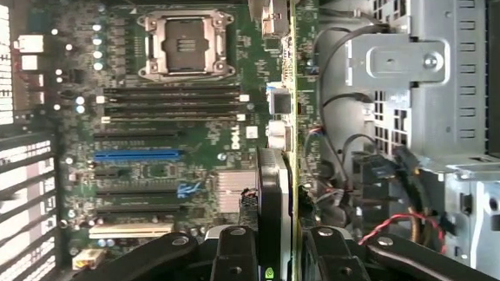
To reach the CPU socket at (185, 39), does the silver bracket at (384, 61) need to go left or right, judging by the image?
Left.
Does the silver bracket at (384, 61) measure wider than 6cm? Write 1 for yes and 0 for no.
0
To bring the silver bracket at (384, 61) to the motherboard at (167, 87), is the motion to the right or to the left in the image?
Left.
